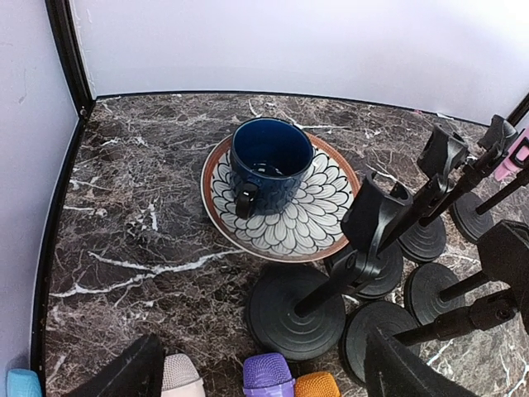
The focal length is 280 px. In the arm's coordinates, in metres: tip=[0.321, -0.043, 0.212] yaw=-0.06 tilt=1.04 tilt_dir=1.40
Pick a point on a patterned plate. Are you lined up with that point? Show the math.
Patterned plate: pixel (303, 233)
Going straight down, the gripper lands at: (228, 364)
Gap right in the image: about 0.085 m
Gap up in the image: about 0.152 m
Image right, in the arm's axes = (cos(yaw), sin(yaw)) = (cos(-0.06), sin(-0.06)) = (0.998, -0.060)
Image up, in the arm's axes = (-sin(yaw), cos(yaw)) = (0.060, 0.998)
Move = gap right * image right + gap up * image up = 0.085 * (0.998, -0.060) + 0.152 * (0.060, 0.998) = (0.094, 0.147) m
Target = tip + move = (0.321, -0.043) + (0.094, 0.147) = (0.415, 0.104) m
Distance to move = sqrt(0.094^2 + 0.147^2) = 0.174 m
Lined up (within 0.02 m)? 0.174 >= 0.02, so no
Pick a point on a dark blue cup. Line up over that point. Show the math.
Dark blue cup: pixel (273, 153)
Going straight down, the gripper lands at: (228, 364)
Gap right in the image: about 0.042 m
Gap up in the image: about 0.240 m
Image right, in the arm's axes = (cos(yaw), sin(yaw)) = (cos(-0.06), sin(-0.06)) = (0.998, -0.060)
Image up, in the arm's axes = (-sin(yaw), cos(yaw)) = (0.060, 0.998)
Move = gap right * image right + gap up * image up = 0.042 * (0.998, -0.060) + 0.240 * (0.060, 0.998) = (0.056, 0.237) m
Target = tip + move = (0.321, -0.043) + (0.056, 0.237) = (0.377, 0.194) m
Distance to move = sqrt(0.056^2 + 0.237^2) = 0.244 m
Lined up before the move (within 0.02 m)? 0.244 >= 0.02, so no
